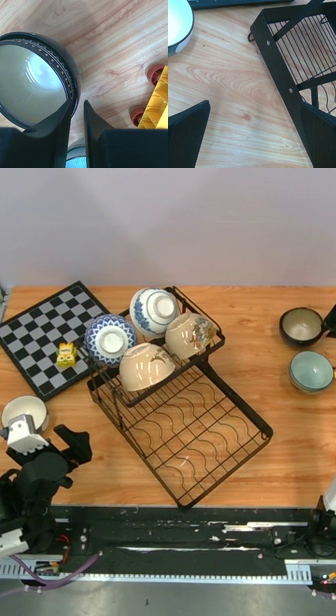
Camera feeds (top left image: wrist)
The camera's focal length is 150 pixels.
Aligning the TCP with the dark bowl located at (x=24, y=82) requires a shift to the left.
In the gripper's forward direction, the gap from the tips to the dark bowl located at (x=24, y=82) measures 1.6 in.
